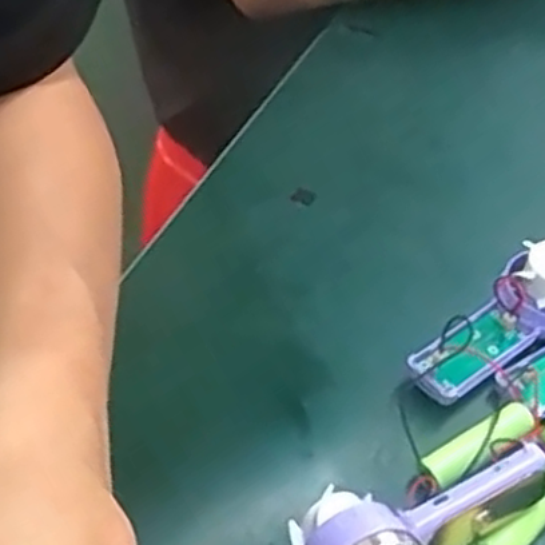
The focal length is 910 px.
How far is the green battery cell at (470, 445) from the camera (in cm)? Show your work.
Endpoints: (431, 474), (529, 408)
True span ≈ 4.5 cm
Span in the image = sqrt((529 - 431)^2 + (474 - 408)^2) = 118 px
Depth = focal length * true span / span in the image = 910 * 4.5 / 118 = 34.7 cm
